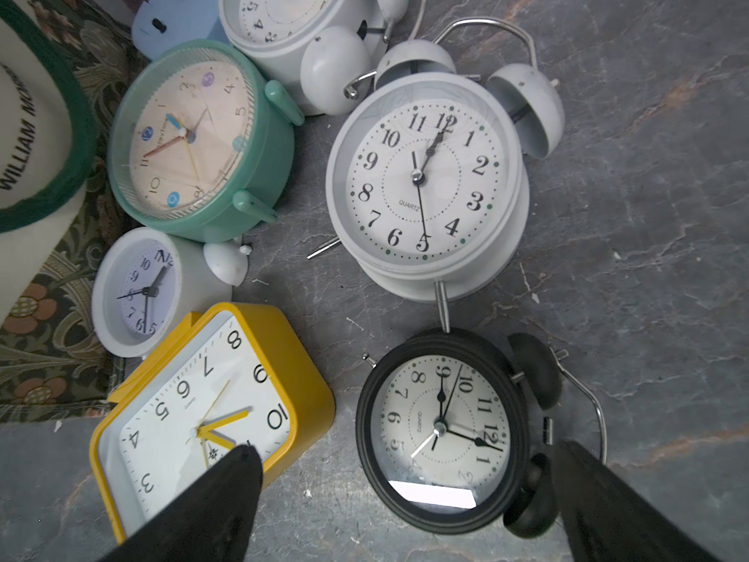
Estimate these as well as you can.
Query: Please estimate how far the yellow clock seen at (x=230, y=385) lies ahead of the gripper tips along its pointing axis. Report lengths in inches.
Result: Roughly 3.5 in
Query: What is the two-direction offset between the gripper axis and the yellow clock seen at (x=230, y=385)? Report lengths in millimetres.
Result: Left by 114 mm, down by 58 mm
